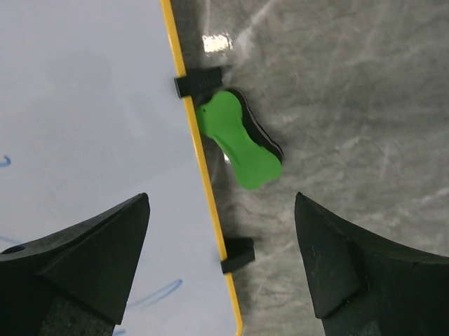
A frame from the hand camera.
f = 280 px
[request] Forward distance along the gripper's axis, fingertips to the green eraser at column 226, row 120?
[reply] Roughly 2.5 in ahead of the tips.
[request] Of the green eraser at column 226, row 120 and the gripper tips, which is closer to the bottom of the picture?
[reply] The gripper tips are nearer the bottom of the picture than the green eraser at column 226, row 120.
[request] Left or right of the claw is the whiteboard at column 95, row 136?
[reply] Hmm, left.
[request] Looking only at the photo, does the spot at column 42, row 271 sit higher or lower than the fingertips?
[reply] The spot at column 42, row 271 is lower in the photo.
